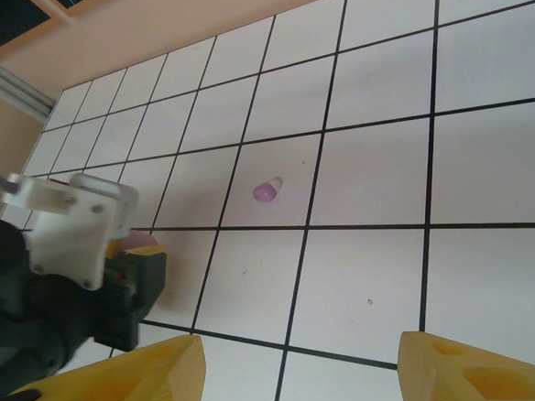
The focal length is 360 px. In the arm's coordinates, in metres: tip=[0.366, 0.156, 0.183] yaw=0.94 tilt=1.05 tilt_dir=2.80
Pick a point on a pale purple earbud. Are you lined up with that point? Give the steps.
Pale purple earbud: at (267, 189)
Going straight down, the gripper lands at: (425, 391)
Error right in the image ≈ -0.108 m
Error up in the image ≈ 0.175 m
Image right, in the arm's axes = (cos(yaw), sin(yaw)) = (cos(0.94), sin(0.94)) = (0.590, 0.808)
Image up, in the arm's axes = (-sin(yaw), cos(yaw)) = (-0.808, 0.590)
Move = error right × image right + error up × image up = -0.108 × (0.590, 0.808) + 0.175 × (-0.808, 0.590) = (-0.205, 0.016) m
Target = tip + move = (0.366, 0.156) + (-0.205, 0.016) = (0.161, 0.172) m
Distance to move = √((-0.205)² + 0.016²) = 0.206 m
Lined up (within 0.02 m)? 0.206 ≥ 0.02, so no
